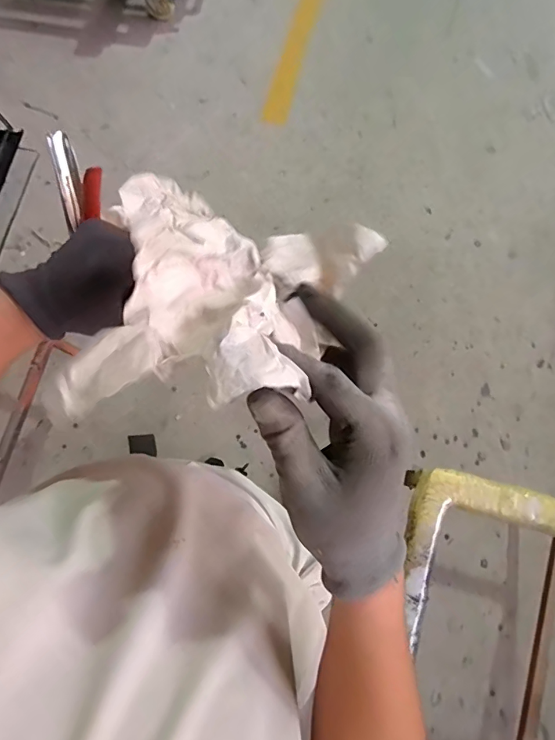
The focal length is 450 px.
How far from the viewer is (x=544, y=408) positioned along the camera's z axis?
1601 mm

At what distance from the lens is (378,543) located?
257 mm

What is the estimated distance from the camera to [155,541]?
0.37m

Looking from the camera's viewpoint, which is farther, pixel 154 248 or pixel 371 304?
pixel 371 304

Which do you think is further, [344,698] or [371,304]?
[371,304]

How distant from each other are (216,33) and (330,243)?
2.29 meters

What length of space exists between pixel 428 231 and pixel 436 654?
149.2 centimetres

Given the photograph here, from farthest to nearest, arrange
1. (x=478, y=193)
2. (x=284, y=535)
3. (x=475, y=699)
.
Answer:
(x=478, y=193), (x=475, y=699), (x=284, y=535)

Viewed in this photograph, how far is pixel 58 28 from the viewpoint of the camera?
7.080 ft

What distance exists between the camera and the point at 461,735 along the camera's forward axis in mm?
1423

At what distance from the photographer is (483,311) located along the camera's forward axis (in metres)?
1.67

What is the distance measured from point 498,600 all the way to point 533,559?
0.636ft

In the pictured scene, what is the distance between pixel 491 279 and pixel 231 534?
160.4 cm

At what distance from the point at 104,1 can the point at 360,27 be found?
119.0 cm

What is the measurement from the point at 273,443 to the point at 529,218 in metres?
1.89

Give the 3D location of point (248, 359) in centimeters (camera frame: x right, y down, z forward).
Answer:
(-1.4, -0.5, 21.3)

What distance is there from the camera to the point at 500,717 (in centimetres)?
138.8

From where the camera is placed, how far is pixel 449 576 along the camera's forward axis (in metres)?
1.51

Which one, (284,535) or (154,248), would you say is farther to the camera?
(284,535)

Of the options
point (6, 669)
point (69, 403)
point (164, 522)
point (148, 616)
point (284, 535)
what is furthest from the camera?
point (284, 535)

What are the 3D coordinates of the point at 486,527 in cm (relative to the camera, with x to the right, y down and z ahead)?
(69.1, 52.2, 149.5)

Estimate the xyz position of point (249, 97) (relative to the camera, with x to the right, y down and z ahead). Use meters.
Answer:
(-0.119, -1.176, 1.948)

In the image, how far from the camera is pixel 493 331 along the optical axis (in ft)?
5.40
